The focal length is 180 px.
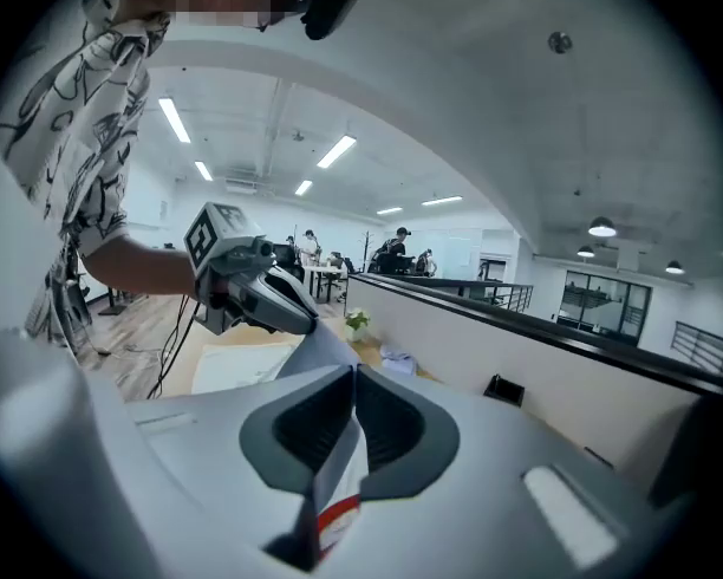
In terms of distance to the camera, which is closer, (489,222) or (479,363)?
(479,363)

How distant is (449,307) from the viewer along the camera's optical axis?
0.52 m

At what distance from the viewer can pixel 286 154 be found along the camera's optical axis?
3.42 meters

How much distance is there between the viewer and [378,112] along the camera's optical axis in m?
0.92

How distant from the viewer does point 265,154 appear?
10.633 feet

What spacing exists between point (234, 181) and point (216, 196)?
2.445 ft

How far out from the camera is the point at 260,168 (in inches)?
151.84

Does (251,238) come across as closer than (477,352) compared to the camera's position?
Yes

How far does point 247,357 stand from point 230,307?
432 mm

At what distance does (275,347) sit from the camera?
607 millimetres

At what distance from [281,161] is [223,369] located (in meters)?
5.06

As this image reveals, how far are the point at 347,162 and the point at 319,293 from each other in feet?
10.96

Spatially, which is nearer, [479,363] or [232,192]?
[479,363]

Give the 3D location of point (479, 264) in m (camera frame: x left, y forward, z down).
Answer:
(-3.191, 4.332, -0.655)

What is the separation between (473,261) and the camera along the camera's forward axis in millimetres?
4446

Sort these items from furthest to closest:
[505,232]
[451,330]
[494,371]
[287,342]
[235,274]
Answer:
[505,232], [287,342], [451,330], [494,371], [235,274]

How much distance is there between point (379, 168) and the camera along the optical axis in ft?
12.81

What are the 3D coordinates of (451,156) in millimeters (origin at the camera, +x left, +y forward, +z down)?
(-852, 1314, -1223)

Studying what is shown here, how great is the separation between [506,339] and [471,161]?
5.900 feet

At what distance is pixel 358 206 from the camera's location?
6.05m

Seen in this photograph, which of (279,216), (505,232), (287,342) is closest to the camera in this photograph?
(287,342)

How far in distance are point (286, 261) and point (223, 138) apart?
406.7 cm

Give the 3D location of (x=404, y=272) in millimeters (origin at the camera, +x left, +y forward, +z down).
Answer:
(-370, 1505, -145)
